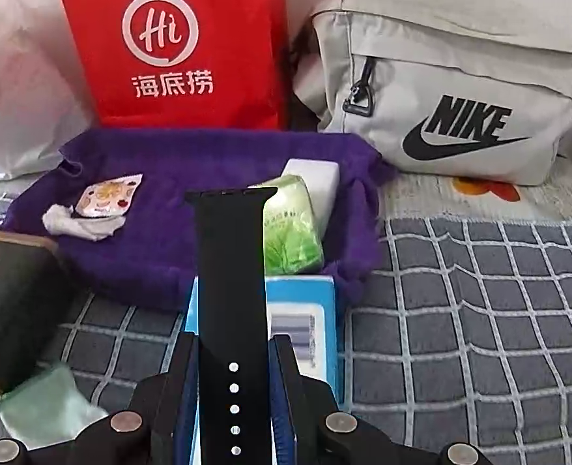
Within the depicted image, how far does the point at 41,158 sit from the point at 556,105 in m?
0.60

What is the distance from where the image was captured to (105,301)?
30.2 cm

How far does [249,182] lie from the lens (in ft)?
1.33

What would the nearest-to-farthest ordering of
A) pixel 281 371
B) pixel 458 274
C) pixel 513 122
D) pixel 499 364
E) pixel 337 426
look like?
1. pixel 337 426
2. pixel 281 371
3. pixel 499 364
4. pixel 458 274
5. pixel 513 122

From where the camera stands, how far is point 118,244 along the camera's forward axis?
34.5 cm

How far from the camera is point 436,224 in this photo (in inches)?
14.17

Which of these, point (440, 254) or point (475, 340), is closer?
point (475, 340)

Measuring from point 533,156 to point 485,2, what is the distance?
210 millimetres

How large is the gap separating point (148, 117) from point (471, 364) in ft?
1.35

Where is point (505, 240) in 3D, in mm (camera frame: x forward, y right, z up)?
(346, 212, -7)

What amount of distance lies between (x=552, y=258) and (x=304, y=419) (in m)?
0.36

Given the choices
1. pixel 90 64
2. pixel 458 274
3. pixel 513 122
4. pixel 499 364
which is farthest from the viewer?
pixel 90 64

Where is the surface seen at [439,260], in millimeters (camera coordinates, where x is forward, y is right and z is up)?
(328, 133, -23)

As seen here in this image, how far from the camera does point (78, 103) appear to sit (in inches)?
17.53

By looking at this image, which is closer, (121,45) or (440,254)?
(440,254)

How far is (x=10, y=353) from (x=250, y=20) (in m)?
0.36

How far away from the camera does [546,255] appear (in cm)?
33.2

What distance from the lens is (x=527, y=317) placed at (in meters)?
0.28

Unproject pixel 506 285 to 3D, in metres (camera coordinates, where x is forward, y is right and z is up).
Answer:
(0.311, 0.194, -0.044)

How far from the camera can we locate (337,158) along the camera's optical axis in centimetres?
39.1

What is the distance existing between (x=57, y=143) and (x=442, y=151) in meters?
0.45

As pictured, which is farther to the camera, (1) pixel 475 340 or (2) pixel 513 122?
(2) pixel 513 122

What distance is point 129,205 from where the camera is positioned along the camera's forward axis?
1.262 feet
